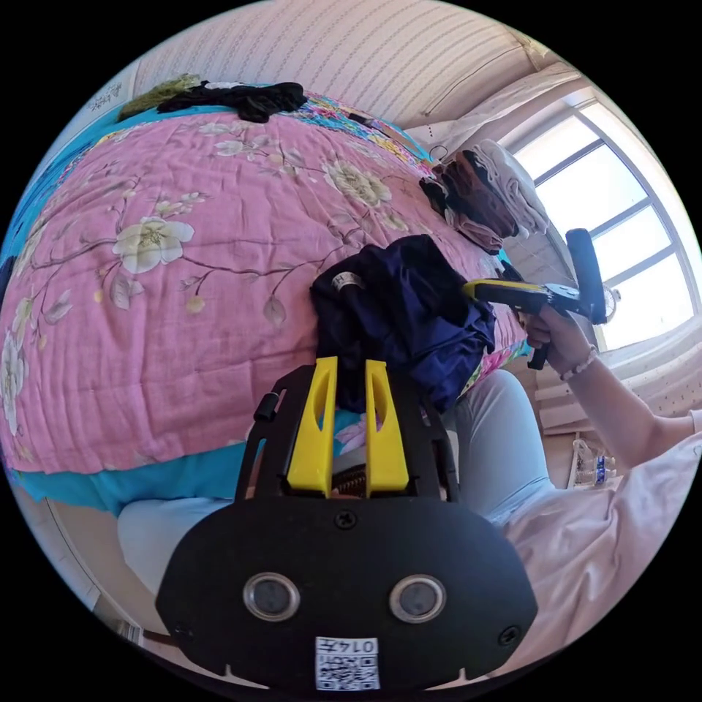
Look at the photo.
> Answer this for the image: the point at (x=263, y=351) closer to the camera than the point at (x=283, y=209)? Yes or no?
Yes.
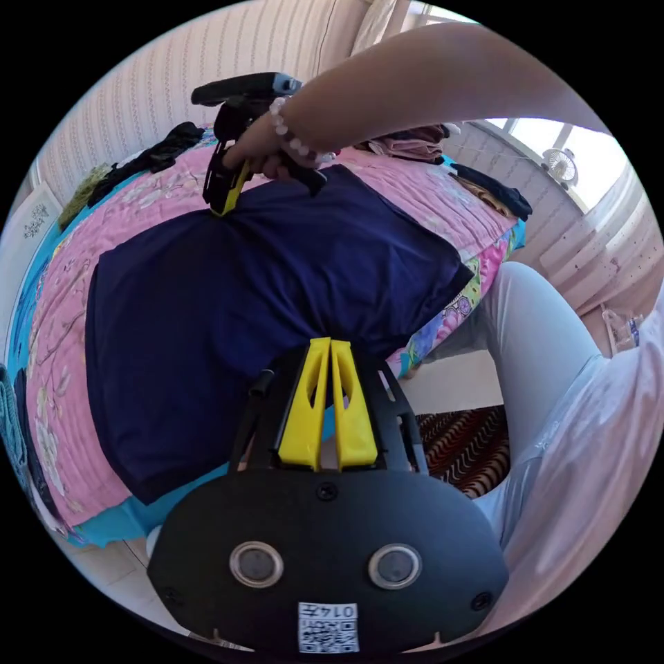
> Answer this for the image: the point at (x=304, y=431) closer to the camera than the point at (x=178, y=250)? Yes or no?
Yes.
